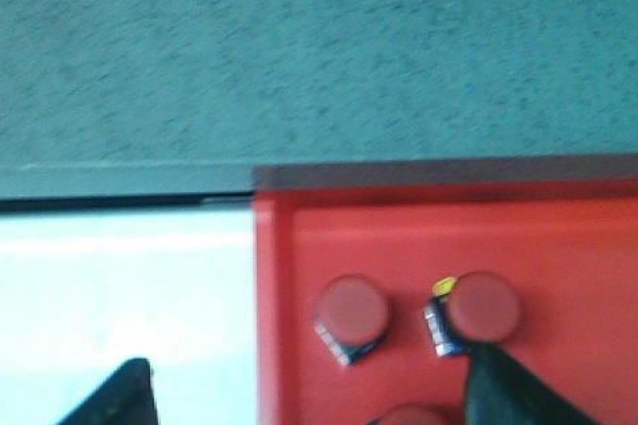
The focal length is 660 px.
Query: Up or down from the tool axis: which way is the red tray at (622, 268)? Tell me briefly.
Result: Move the gripper down.
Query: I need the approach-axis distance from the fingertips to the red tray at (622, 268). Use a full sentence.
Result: The gripper's remaining advance to be level with the red tray at (622, 268) is 28.7 centimetres.
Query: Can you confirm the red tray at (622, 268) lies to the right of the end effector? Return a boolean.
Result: True
